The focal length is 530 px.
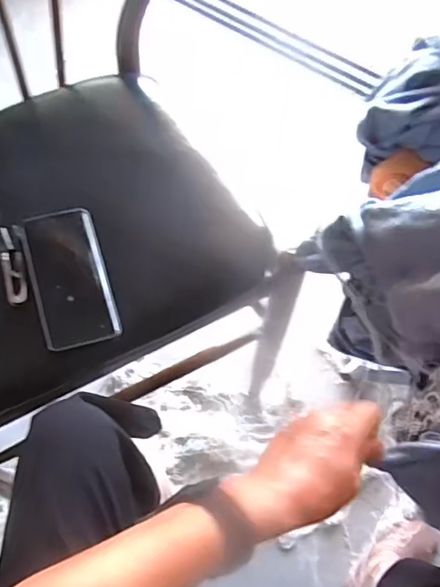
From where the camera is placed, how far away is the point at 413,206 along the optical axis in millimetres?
441

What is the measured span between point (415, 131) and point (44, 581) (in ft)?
1.63

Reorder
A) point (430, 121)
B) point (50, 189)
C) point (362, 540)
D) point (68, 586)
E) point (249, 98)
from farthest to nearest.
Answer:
point (249, 98)
point (362, 540)
point (50, 189)
point (430, 121)
point (68, 586)

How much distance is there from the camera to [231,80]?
107.8 cm

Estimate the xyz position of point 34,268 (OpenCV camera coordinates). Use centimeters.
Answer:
(-19.8, -2.4, 56.0)

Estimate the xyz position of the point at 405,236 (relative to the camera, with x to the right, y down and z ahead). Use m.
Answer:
(0.141, -0.039, 0.439)

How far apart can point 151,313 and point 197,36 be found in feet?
2.39

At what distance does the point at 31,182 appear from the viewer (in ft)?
2.30

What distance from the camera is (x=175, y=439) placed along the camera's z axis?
2.906 ft

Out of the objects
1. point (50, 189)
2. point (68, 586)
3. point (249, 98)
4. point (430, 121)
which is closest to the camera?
point (68, 586)

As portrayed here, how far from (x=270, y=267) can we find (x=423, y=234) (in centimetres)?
21.0

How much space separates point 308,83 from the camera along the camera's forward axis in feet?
3.60

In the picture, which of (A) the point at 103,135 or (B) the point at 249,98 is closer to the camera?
(A) the point at 103,135

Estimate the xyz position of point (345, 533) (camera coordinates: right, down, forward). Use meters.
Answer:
(0.203, 0.391, 0.820)

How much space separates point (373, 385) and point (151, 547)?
0.70 m

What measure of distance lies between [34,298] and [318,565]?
611 millimetres

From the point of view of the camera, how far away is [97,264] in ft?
1.86

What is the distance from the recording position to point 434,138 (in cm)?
54.6

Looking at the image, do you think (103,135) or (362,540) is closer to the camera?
(103,135)

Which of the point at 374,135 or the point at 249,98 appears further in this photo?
the point at 249,98

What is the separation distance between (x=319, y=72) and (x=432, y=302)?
0.81 metres

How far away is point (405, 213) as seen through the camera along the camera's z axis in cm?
43.9

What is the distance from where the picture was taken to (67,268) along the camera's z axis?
56.3cm
